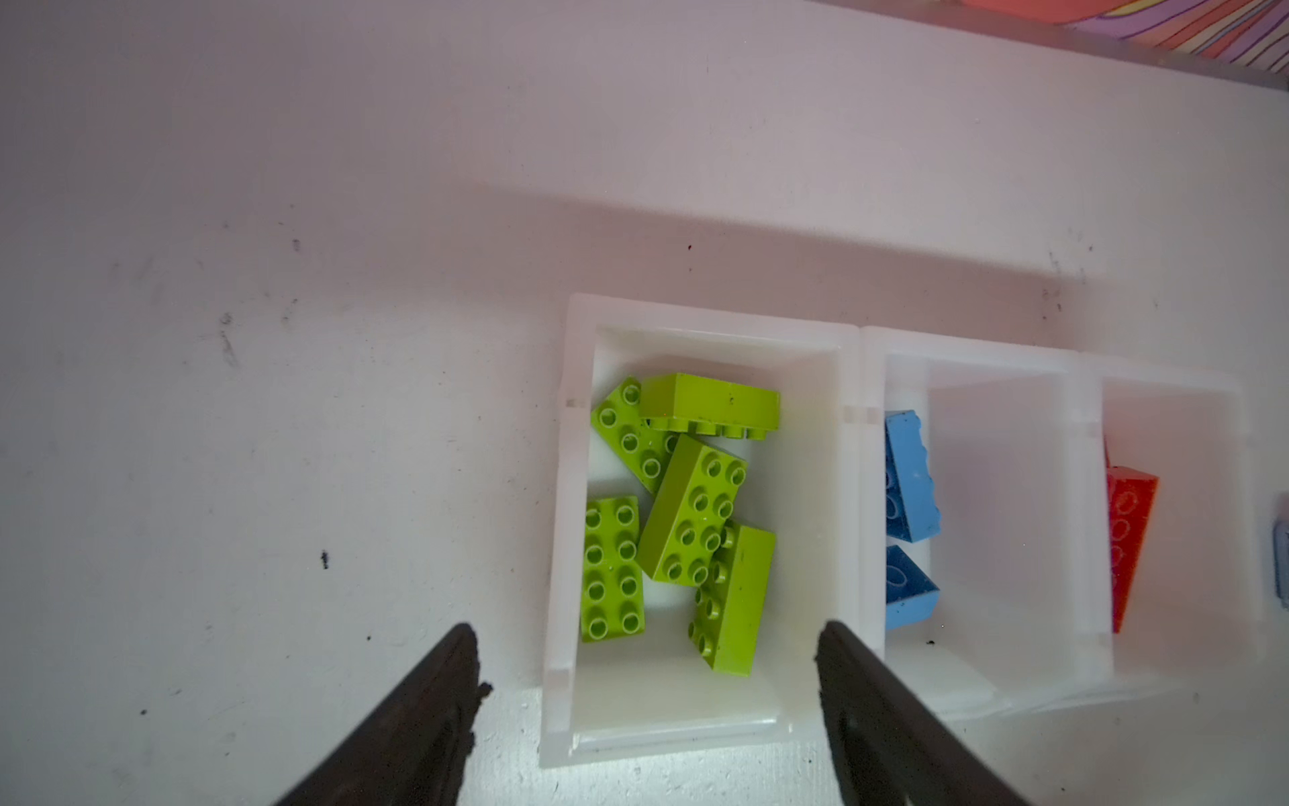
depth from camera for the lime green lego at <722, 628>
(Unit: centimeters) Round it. I'd estimate 21 cm.
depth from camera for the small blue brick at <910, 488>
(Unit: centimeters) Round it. I'd estimate 24 cm.
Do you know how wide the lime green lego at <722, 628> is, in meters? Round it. About 0.03 m, judging by the image.
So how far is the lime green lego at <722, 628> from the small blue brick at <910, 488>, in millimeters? Around 122 mm, point to point.
